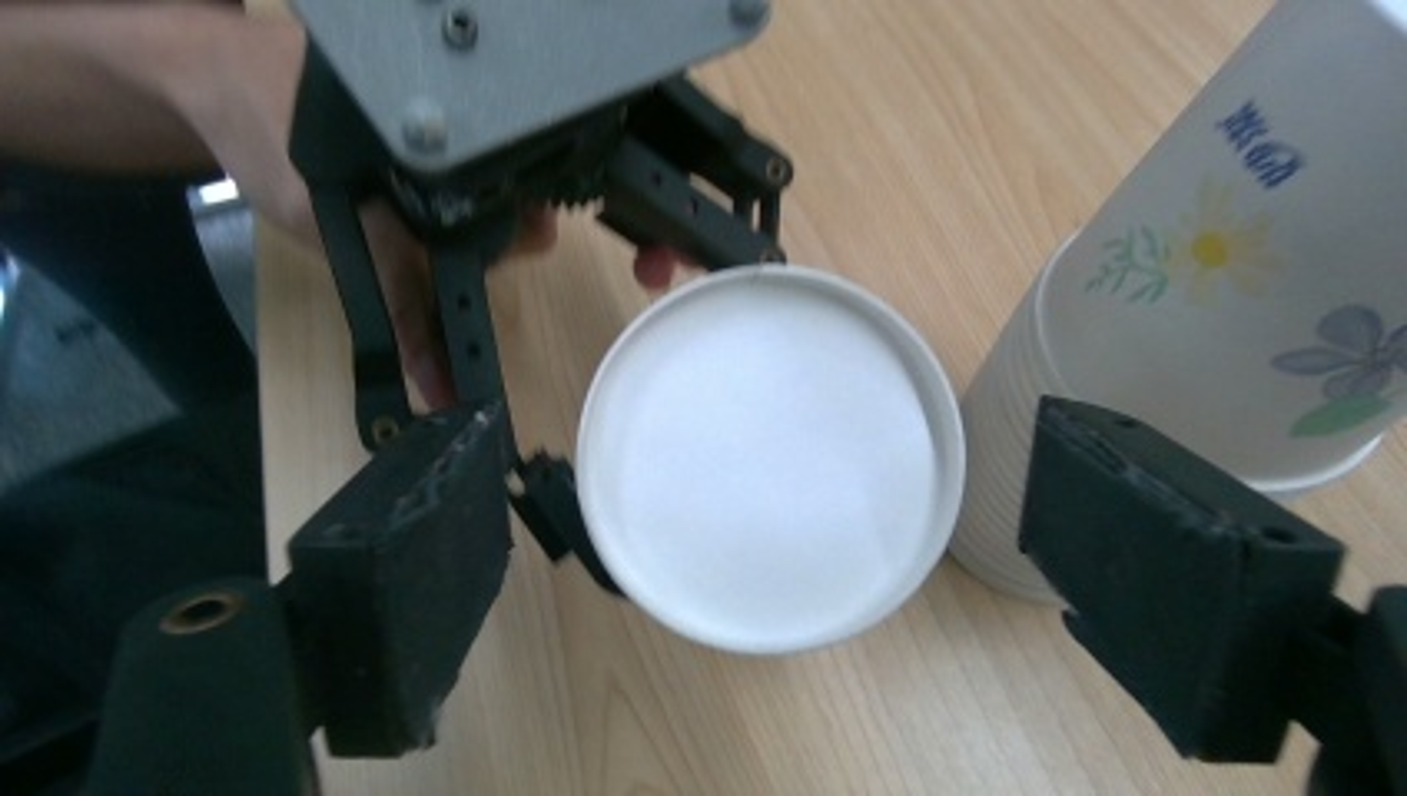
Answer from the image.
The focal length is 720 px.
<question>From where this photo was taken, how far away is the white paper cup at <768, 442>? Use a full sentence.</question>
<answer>The estimated depth of the white paper cup at <768, 442> from the camera is 15.2 centimeters.</answer>
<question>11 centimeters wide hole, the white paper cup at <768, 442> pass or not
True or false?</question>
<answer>true</answer>
